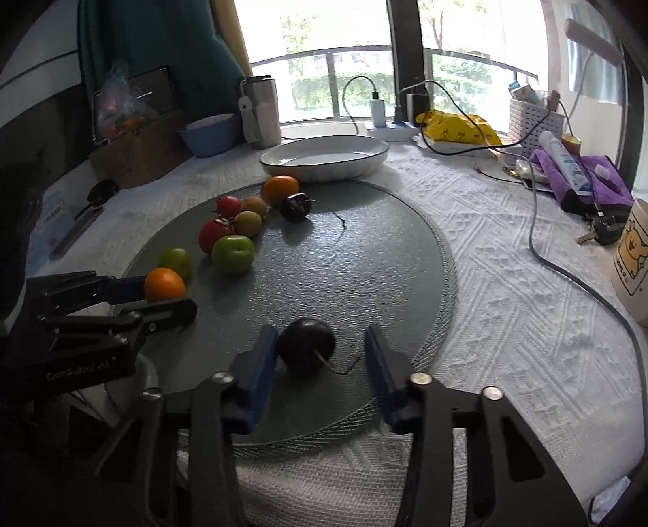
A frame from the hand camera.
Estimate how far from the lens the dark plum located at (307,344) is. In metres, please. About 0.110 meters.
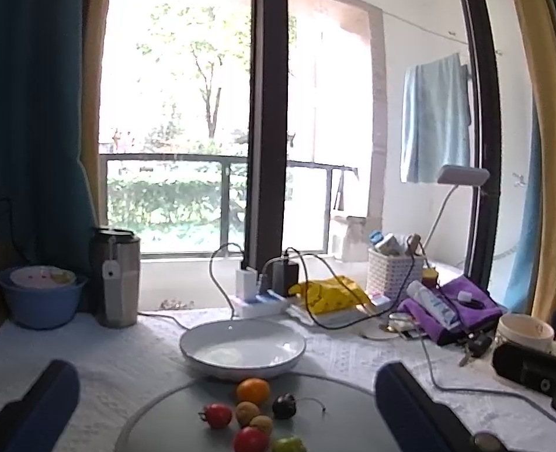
Estimate how far from the lens the spot at pixel (466,440) is. In metres, please. About 0.069 meters.
